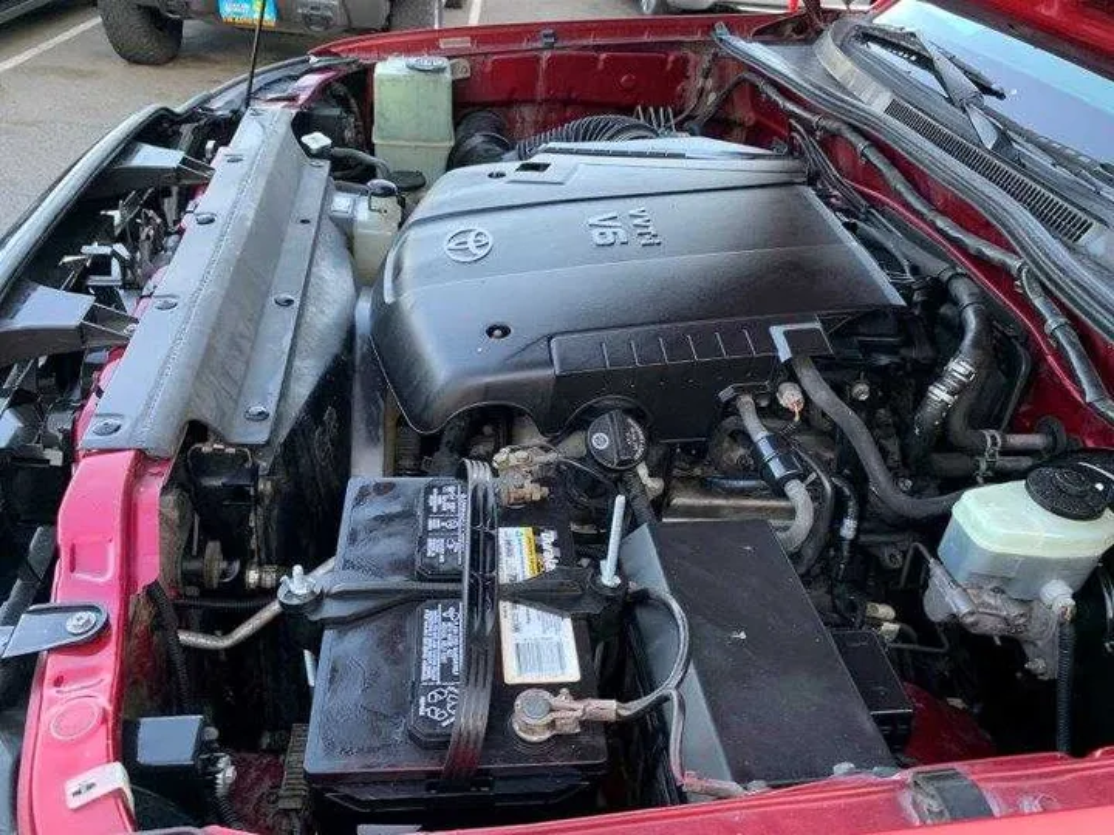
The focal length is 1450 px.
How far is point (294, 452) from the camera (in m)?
1.203
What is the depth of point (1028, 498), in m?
1.128
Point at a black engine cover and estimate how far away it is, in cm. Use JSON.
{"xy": [613, 288], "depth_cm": 126.3}
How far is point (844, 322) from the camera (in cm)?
127.3
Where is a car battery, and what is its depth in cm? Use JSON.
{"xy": [429, 651], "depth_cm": 100.1}
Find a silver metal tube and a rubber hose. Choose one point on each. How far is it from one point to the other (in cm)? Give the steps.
Silver metal tube: pixel (246, 625), depth ≈ 110.3 cm
Rubber hose: pixel (955, 367), depth ≈ 122.6 cm
Gap in the image plane ≈ 60.6 cm
Depth gap = 122.6 - 110.3 = 12.3 cm
Straight-line distance = √(gap in the image plane² + depth gap²) = √(60.6² + 12.3²) = 61.8 cm
